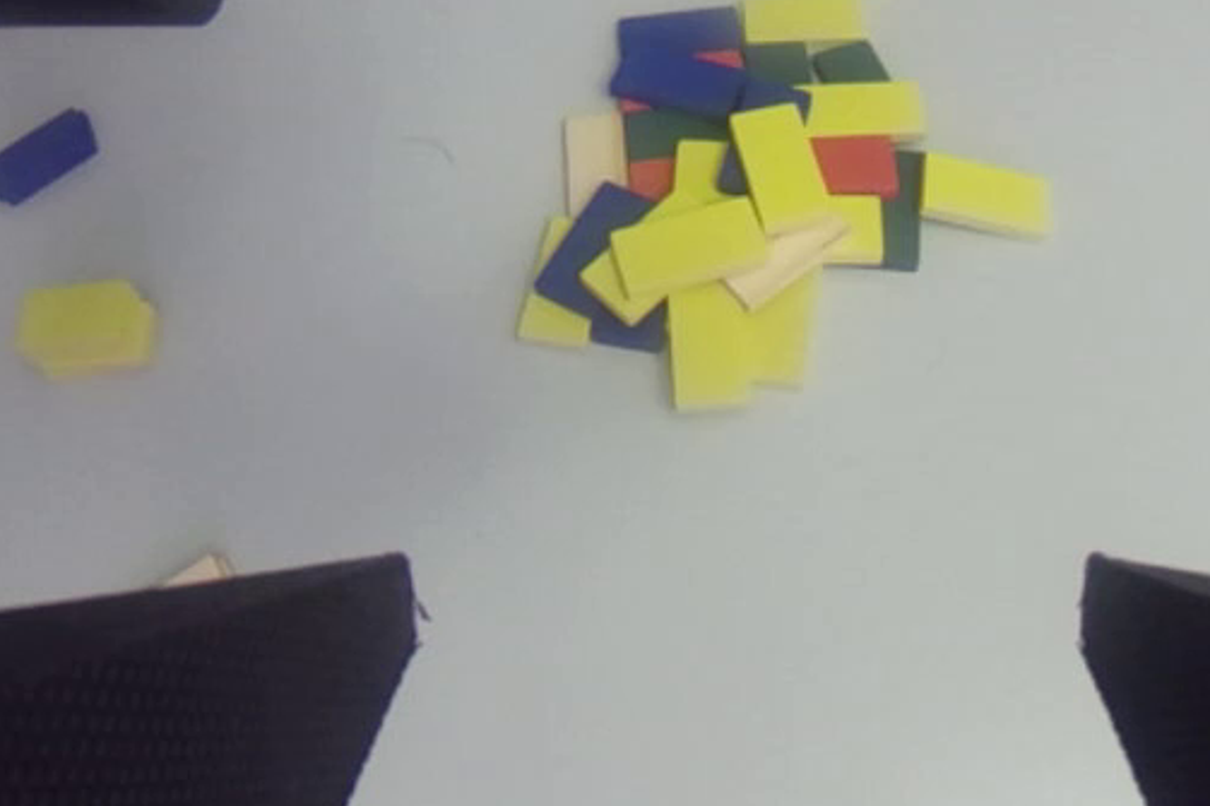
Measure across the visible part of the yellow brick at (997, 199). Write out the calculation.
True size ≈ 4.1 cm
Edges: (924, 184), (1049, 210)
Size in pixels = √((1049 - 924)² + (210 - 184)²) = 128 px
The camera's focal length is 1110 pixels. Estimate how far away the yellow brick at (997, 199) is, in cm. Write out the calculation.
Depth = focal length · true size / size in pixels = 1110 · 4.1 / 128 = 35.6 cm
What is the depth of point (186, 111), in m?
0.368
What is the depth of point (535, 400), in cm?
31.6
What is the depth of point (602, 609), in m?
0.287
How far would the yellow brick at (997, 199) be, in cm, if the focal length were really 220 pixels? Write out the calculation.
Depth = focal length · true size / size in pixels = 220 · 4.1 / 128 = 7.0 cm
